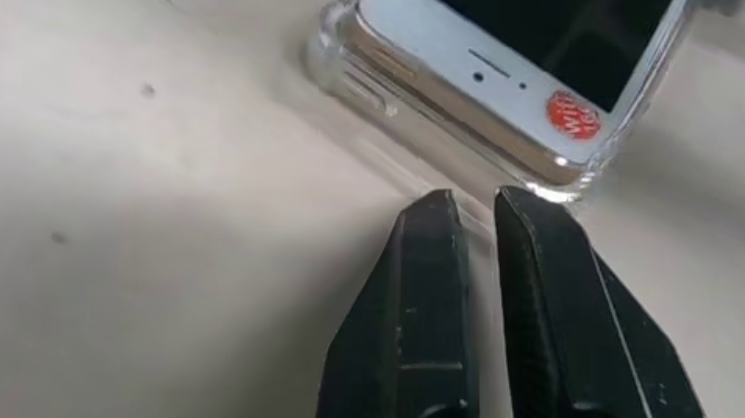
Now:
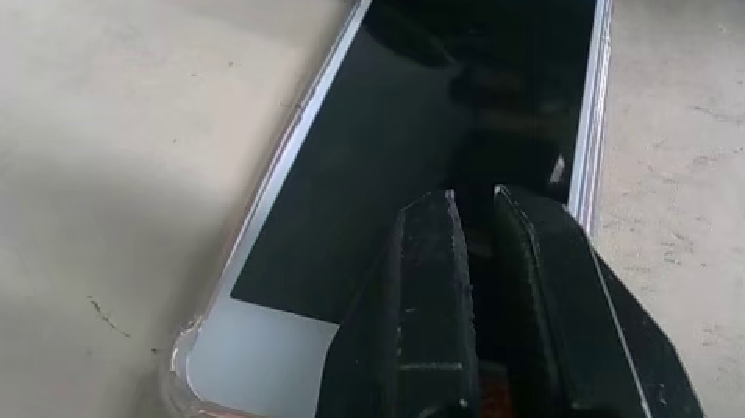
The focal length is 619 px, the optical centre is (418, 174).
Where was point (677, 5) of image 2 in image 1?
out of view
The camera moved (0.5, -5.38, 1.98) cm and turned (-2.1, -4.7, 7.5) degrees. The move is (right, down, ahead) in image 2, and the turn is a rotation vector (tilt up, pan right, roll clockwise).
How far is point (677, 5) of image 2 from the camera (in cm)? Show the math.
Same point in image 1: out of view, so can't triangulate
Estimated depth ≈ 15.9 cm
